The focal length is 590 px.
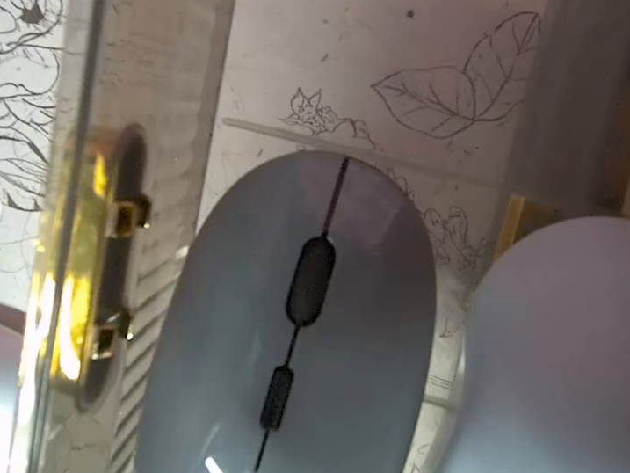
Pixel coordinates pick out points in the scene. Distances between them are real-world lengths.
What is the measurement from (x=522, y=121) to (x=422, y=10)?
5.5cm

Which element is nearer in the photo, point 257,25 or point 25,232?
point 257,25

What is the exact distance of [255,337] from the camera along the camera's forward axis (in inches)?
4.96

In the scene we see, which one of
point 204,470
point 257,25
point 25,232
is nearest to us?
point 204,470

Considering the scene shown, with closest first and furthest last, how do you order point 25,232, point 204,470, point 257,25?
point 204,470 < point 257,25 < point 25,232

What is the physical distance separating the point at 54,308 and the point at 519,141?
177 millimetres

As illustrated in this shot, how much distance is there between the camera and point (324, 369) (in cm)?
12.6

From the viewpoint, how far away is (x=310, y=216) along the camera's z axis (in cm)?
12.8

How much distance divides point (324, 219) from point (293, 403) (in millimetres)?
36

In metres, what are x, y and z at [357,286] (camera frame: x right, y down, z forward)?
(0.009, 0.009, 0.127)

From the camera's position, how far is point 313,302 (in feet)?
0.41

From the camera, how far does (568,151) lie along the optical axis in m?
0.23

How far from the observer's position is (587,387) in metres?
0.12

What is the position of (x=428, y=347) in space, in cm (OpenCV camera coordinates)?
(2.5, 2.2, 13.0)

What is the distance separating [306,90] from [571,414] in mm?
147

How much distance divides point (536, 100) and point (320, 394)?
0.496 ft

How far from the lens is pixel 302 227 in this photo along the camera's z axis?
0.13 metres

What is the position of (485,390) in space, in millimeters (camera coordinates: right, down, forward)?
(36, 30, 126)

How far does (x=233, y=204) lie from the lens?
131mm

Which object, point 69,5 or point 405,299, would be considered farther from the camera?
point 69,5

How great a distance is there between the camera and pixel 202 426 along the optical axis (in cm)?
12.6

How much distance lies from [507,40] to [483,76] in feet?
0.05
